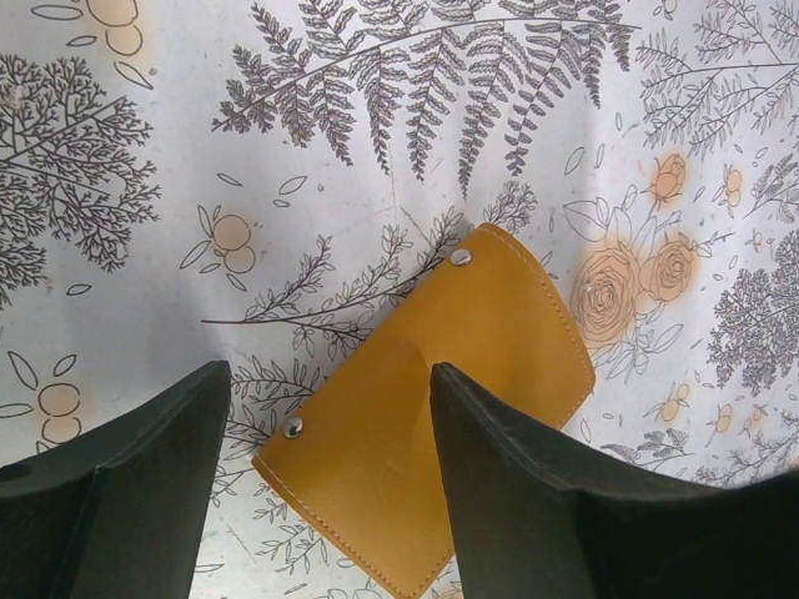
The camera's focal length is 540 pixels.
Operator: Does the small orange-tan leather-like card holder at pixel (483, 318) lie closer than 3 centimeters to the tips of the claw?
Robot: Nope
